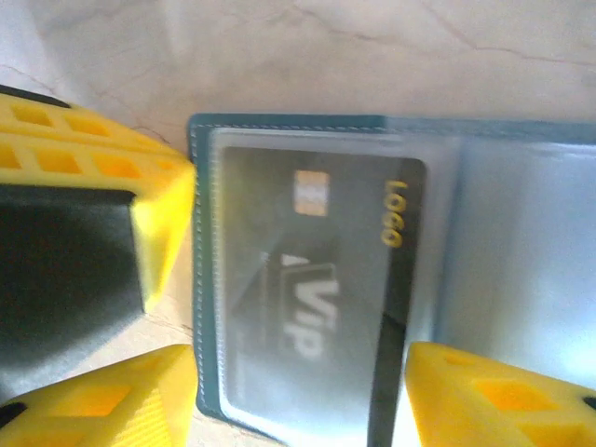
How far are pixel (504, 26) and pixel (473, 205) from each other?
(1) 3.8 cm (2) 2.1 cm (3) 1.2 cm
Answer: 1
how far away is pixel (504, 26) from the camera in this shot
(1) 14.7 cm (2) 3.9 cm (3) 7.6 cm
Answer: 3
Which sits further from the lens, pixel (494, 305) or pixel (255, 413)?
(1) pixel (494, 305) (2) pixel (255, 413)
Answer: 2
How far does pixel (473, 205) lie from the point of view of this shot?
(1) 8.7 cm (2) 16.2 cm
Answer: 1
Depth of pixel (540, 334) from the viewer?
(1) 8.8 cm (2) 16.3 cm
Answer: 1
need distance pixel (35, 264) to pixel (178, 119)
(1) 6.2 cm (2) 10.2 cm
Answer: 1
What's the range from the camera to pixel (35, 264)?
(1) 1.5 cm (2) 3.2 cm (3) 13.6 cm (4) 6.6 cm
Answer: 4
